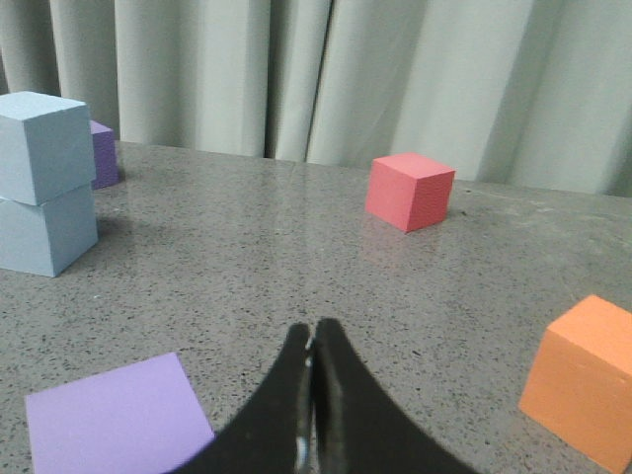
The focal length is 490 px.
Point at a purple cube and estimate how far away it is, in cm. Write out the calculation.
Location: (102, 133)
Endpoints: (104, 125), (105, 185)
Apparent span = √((105 − 104)² + (185 − 125)²) = 60 px
True span ≈ 6.3 cm
Depth = focal length × true span ÷ apparent span = 490 × 6.3 ÷ 60 = 51.5 cm
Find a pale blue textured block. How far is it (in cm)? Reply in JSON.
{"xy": [46, 158], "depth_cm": 33.9}
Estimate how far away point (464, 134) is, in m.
0.629
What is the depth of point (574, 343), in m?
0.260
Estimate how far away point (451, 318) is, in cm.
37.0
